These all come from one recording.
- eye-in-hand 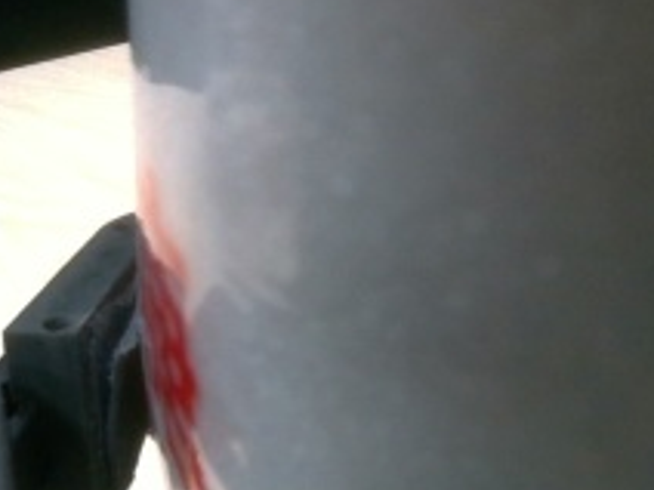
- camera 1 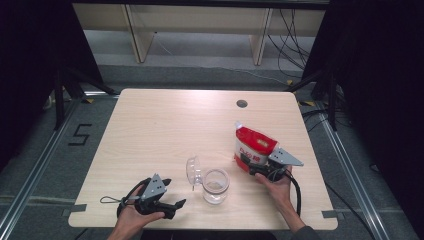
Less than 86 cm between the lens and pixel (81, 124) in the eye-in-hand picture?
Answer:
yes
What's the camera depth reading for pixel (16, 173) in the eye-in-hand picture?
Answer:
Looks like 36.3 cm.
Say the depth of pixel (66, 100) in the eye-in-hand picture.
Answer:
It's 47.8 cm away.
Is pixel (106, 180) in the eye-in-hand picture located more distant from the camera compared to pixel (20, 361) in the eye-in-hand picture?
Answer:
yes
